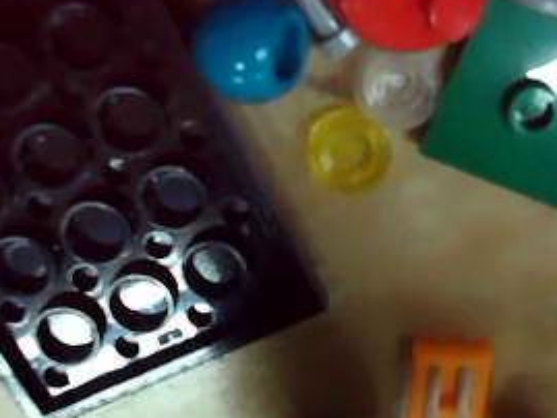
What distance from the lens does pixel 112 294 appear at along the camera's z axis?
0.347ft

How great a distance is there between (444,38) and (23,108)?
56 mm

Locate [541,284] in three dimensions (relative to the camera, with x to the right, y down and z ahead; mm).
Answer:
(37, 11, 98)

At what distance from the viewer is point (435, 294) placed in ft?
0.331

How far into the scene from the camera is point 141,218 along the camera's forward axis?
0.336 ft

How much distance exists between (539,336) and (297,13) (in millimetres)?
56

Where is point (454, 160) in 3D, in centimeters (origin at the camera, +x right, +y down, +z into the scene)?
(2.3, -0.7, 9.5)

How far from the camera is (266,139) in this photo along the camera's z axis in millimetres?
100

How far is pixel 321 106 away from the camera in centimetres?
9.8

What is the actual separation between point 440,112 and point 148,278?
4.7cm

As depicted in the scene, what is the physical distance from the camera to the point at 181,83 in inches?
3.86

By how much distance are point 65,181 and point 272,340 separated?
0.119 feet

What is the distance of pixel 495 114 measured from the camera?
9.2 cm

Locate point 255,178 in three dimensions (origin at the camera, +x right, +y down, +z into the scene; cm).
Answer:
(-0.3, -0.4, 9.9)

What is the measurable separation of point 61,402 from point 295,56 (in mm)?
63

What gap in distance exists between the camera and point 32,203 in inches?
4.12

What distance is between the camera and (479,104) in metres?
0.092

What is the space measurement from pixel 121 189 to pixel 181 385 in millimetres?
31
